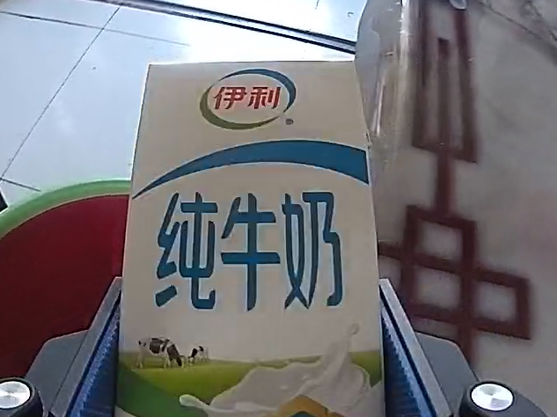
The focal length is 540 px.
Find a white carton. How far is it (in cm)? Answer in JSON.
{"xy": [249, 395], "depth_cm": 9.3}
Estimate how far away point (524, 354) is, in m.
0.230
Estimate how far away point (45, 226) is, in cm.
35.1
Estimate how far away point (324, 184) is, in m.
0.112
